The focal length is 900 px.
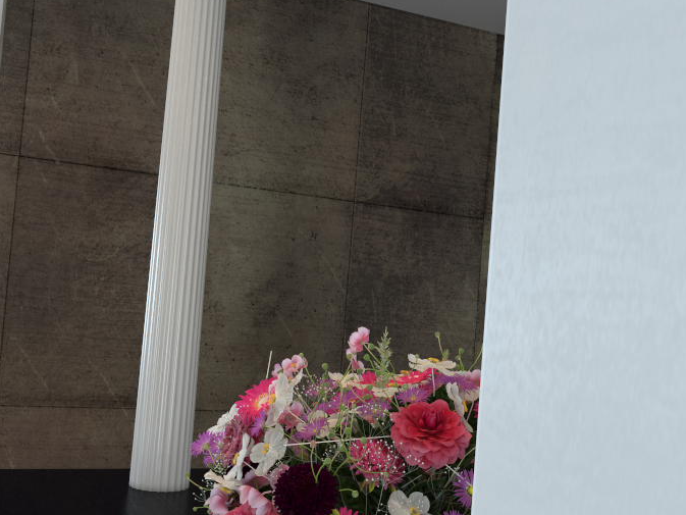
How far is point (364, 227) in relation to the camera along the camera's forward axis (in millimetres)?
4336

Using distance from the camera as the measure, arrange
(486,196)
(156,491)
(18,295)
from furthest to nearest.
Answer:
(486,196), (18,295), (156,491)

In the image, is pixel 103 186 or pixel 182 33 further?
pixel 103 186

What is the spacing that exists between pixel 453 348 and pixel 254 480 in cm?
338

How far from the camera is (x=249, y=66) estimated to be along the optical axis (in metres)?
4.11

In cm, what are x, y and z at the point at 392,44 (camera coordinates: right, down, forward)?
(24, -104, 442)

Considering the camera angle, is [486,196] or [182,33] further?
[486,196]

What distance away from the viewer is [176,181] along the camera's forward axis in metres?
2.70

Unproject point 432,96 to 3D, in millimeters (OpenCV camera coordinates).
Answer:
(447, -802, 4509)

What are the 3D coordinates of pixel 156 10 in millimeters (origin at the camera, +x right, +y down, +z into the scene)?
(-807, -1067, 3943)

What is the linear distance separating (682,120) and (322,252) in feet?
13.1

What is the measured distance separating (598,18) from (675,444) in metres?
0.14

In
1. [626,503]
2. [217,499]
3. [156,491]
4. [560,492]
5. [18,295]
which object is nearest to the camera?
[626,503]

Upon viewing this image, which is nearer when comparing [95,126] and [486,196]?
[95,126]

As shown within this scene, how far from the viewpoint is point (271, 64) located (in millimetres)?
4157

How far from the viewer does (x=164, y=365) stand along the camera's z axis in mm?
2668

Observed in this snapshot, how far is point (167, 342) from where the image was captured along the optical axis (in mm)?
2673

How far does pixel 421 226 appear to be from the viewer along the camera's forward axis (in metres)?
4.46

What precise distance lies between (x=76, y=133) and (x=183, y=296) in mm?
1422

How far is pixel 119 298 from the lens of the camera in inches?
152

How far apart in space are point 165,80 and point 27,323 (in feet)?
3.90

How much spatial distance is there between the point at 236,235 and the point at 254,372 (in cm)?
63

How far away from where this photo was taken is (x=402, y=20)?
175 inches
